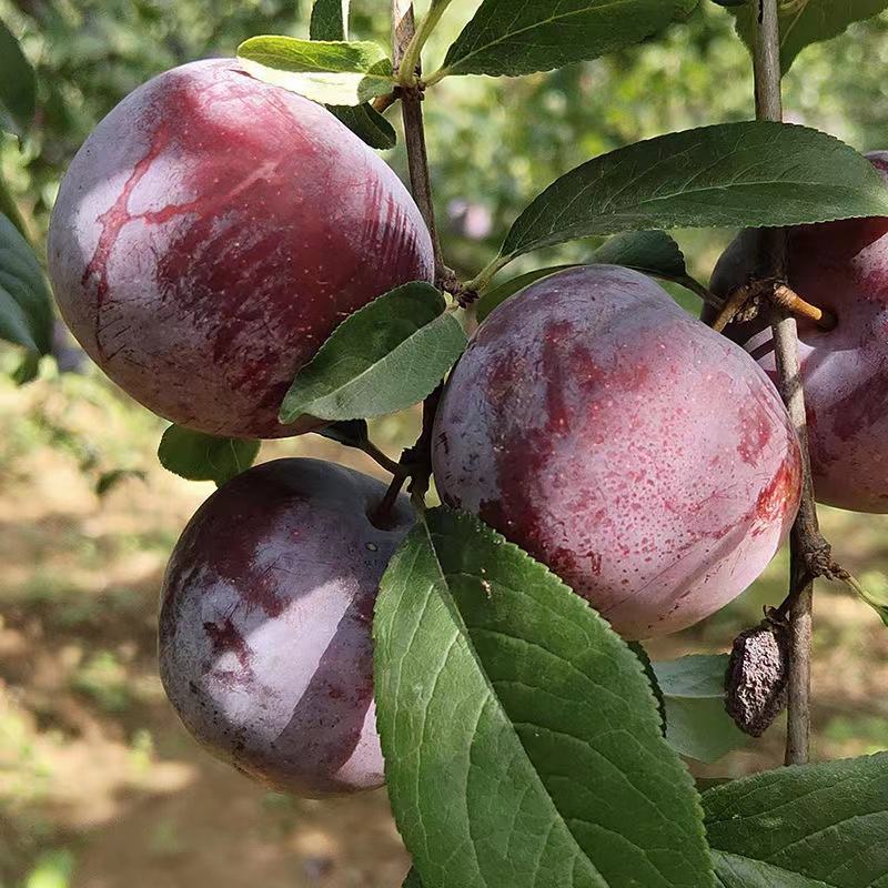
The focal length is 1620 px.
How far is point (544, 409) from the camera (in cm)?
24.2
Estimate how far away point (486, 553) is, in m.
0.238
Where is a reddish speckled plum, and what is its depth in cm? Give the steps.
Position in the image: (222, 242)
Opposite edges: (89, 352), (355, 139)
Apparent size = sqrt((355 - 89)^2 + (352 - 139)^2) = 341 px
Physical size: about 5.2 cm
Depth = focal length * physical size / apparent size = 1620 * 5.2 / 341 = 24.7 cm
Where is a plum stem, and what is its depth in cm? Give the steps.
Position in the image: (775, 298)
Opposite edges: (718, 303), (834, 315)
Apparent size = sqrt((834 - 718)^2 + (315 - 303)^2) = 117 px
Physical size: about 1.9 cm
Depth = focal length * physical size / apparent size = 1620 * 1.9 / 117 = 26.3 cm
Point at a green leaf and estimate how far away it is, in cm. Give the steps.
Position in the image: (608, 253)
Opposite edges: (480, 300), (679, 249)
Apparent size = sqrt((679 - 480)^2 + (300 - 249)^2) = 205 px
Physical size: about 3.8 cm
Depth = focal length * physical size / apparent size = 1620 * 3.8 / 205 = 30.0 cm
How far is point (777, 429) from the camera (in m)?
0.249
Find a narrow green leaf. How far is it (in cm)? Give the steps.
Position in the image: (380, 359)
Opposite edges: (280, 419), (451, 314)
Apparent size = sqrt((451 - 280)^2 + (419 - 314)^2) = 201 px
Physical size: about 3.0 cm
Depth = focal length * physical size / apparent size = 1620 * 3.0 / 201 = 24.2 cm
